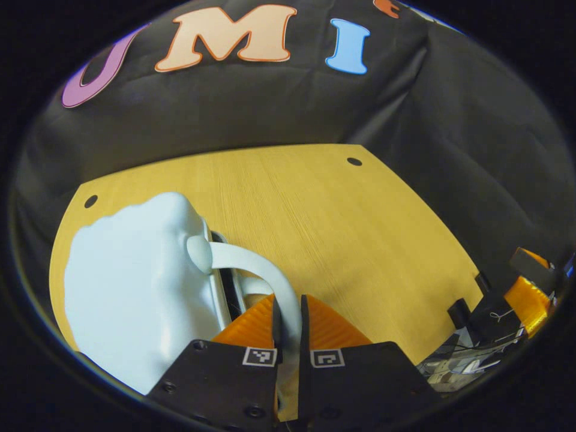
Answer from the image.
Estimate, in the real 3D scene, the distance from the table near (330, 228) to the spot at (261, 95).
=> 44.6 centimetres
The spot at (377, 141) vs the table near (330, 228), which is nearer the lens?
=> the table near (330, 228)
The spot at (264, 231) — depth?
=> 36.6 centimetres
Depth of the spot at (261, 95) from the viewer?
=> 43.4 centimetres
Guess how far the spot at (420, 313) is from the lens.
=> 26.7 centimetres
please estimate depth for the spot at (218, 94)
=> 38.5 centimetres
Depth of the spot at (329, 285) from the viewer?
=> 30.0 centimetres
